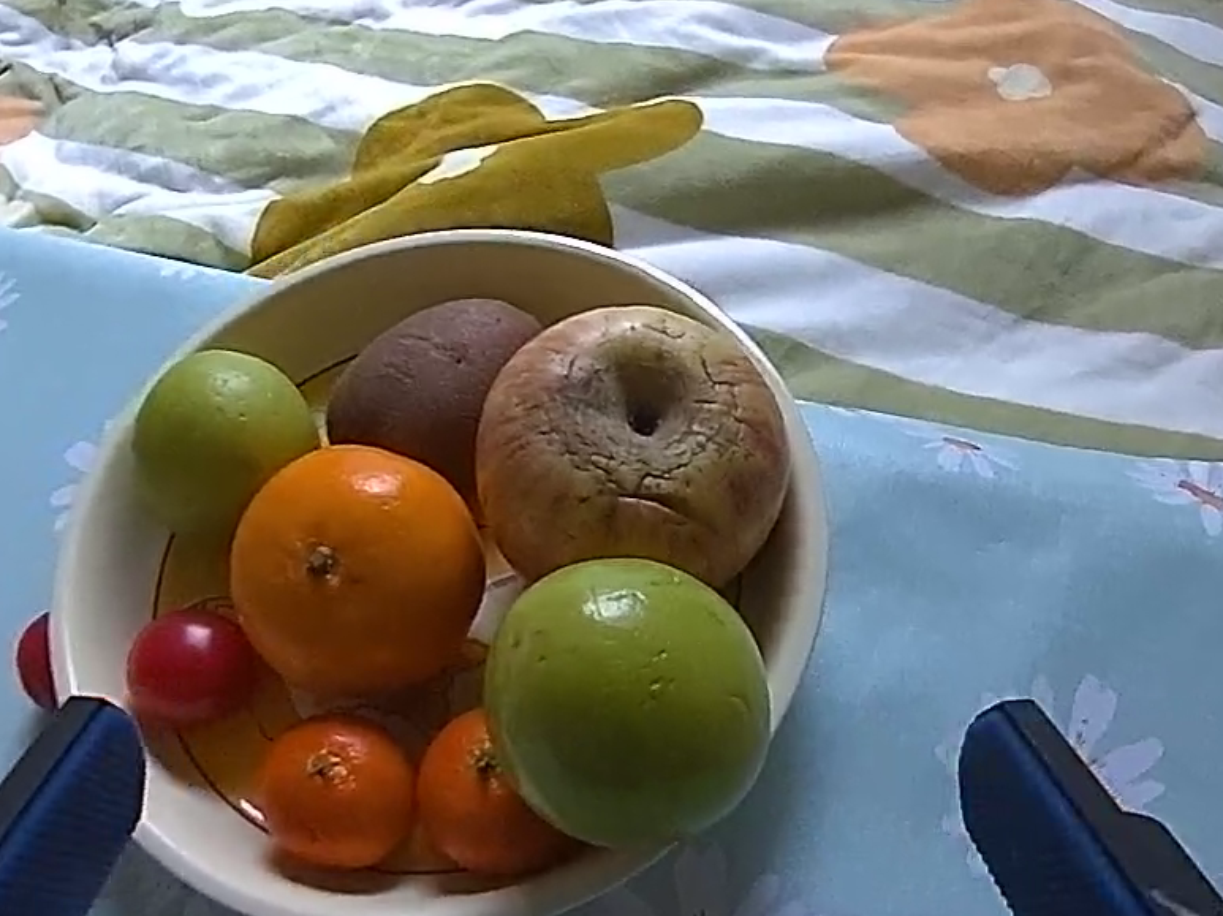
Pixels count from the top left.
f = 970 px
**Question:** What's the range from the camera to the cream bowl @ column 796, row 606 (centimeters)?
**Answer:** 20.8 cm

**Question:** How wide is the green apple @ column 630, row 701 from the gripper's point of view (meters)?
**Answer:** 0.052 m

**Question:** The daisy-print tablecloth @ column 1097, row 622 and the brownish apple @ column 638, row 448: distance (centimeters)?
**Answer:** 13.9 cm

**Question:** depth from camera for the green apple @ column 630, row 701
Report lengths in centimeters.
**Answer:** 15.7 cm

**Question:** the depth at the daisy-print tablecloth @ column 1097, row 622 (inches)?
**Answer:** 8.9 in

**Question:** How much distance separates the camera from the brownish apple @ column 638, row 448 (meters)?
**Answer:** 0.201 m

